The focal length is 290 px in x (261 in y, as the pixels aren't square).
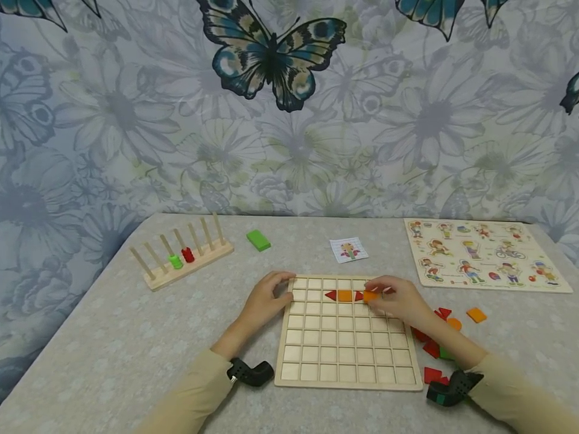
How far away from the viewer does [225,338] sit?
0.45 m

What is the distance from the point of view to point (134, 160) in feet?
2.20

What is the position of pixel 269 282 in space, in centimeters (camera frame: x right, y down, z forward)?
(-3.6, 13.0, 52.7)

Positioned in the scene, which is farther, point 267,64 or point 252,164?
point 252,164

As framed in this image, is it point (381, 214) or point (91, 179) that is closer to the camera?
point (91, 179)

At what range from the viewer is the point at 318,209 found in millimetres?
736

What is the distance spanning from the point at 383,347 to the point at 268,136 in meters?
0.49

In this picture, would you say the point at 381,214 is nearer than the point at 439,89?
No

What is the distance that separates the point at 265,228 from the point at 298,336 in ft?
0.98

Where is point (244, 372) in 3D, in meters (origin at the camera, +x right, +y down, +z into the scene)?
(-0.062, 0.247, 0.422)

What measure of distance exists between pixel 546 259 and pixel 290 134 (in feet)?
2.02

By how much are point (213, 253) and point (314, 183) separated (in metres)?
0.28

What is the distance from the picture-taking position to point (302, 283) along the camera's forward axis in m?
0.57

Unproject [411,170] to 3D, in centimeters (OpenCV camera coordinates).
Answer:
(26.7, -11.4, 60.8)

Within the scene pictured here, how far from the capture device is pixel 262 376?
42.2 cm

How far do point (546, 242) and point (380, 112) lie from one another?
20.00 inches

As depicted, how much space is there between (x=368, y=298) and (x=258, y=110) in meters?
0.45

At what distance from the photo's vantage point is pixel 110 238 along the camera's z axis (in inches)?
26.98

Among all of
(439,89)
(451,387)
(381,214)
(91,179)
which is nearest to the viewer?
(451,387)

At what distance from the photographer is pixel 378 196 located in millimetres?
683

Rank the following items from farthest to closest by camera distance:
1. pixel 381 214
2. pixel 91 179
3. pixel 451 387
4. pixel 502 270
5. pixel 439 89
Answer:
pixel 381 214, pixel 91 179, pixel 502 270, pixel 439 89, pixel 451 387

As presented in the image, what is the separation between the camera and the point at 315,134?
59.0cm

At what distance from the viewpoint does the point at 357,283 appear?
0.56 metres
